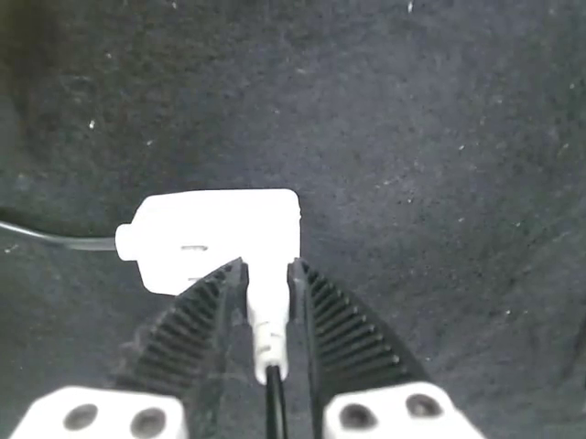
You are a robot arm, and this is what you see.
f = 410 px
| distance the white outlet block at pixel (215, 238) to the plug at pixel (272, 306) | 2.7 centimeters |
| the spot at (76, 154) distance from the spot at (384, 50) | 8.1 centimeters |
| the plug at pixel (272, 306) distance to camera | 11.8 centimeters |
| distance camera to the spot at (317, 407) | 8.2 centimeters |
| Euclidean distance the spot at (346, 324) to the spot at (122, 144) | 7.2 centimeters |
